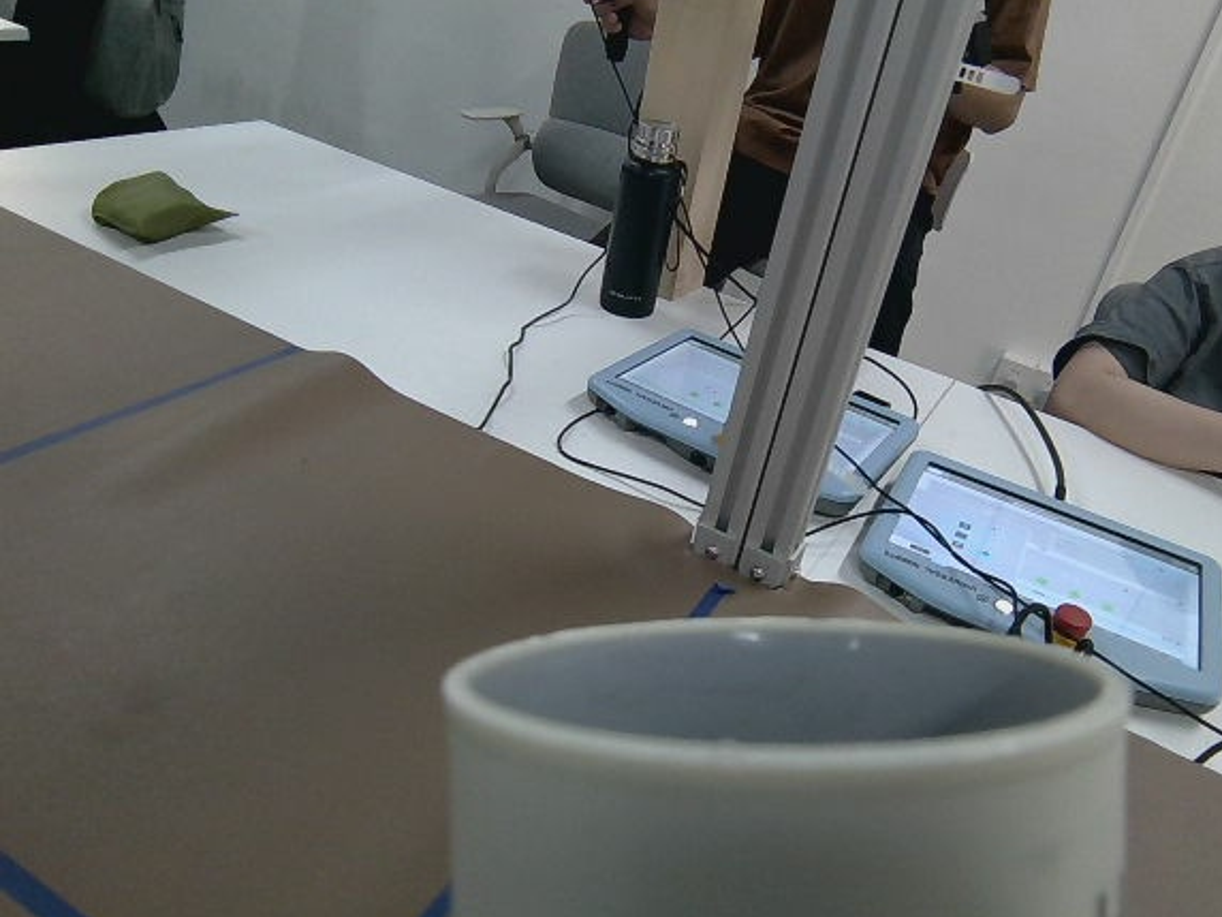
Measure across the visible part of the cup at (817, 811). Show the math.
Actual size: about 7.5 cm
Edge pixels: (451, 811), (1122, 811)
Size in the image = 1122 - 451 = 671 px
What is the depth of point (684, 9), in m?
1.137
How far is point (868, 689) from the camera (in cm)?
15.5
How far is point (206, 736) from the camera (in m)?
0.449
